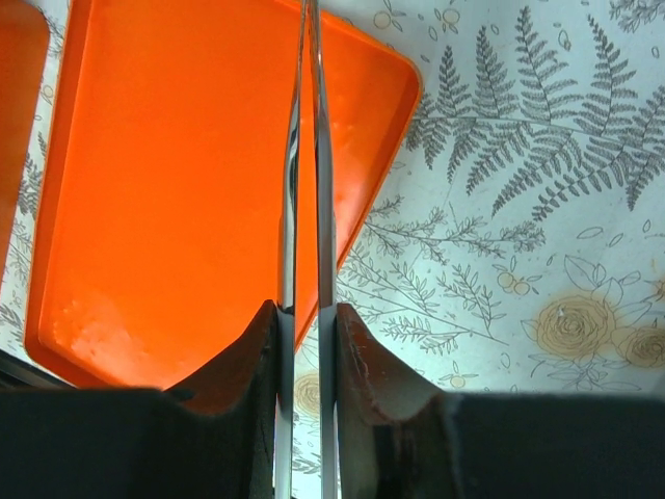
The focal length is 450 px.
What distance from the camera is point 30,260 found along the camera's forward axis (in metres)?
0.33

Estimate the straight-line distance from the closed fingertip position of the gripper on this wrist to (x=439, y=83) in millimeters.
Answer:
152

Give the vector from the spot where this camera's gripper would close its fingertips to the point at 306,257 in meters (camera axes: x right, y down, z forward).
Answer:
(-0.010, -0.015, 0.135)

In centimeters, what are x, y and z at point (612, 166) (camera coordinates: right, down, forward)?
(14.2, -4.2, 23.3)

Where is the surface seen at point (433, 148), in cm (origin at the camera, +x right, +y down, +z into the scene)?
(5.5, -5.5, 24.9)

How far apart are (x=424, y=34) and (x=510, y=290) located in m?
0.15

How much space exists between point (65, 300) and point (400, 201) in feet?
0.89

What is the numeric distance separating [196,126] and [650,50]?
9.38 inches

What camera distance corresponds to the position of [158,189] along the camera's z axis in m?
0.29

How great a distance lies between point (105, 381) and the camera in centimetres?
36.9

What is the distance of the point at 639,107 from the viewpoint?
0.22 m

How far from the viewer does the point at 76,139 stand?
293 millimetres

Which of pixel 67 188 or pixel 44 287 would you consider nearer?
pixel 67 188

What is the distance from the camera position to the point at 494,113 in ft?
0.78

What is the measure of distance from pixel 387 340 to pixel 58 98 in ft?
0.86

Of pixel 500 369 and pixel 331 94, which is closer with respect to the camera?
pixel 331 94

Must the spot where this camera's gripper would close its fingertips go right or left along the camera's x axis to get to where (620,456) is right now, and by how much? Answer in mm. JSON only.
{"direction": "right", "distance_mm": 27}

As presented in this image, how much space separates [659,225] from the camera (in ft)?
0.78

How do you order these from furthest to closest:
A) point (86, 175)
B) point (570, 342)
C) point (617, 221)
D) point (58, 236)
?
1. point (58, 236)
2. point (86, 175)
3. point (570, 342)
4. point (617, 221)

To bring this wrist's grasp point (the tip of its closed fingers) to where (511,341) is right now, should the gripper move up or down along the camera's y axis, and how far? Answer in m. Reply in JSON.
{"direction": "down", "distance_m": 0.036}

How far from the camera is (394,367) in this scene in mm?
89

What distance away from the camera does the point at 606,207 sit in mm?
241

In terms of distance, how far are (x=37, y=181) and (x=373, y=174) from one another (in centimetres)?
24.3

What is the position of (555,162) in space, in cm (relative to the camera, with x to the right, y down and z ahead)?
(11.6, -4.5, 23.8)

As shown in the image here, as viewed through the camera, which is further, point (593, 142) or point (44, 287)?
point (44, 287)

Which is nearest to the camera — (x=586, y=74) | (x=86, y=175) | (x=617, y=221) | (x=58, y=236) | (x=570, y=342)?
(x=586, y=74)

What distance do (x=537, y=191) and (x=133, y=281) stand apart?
0.27 m
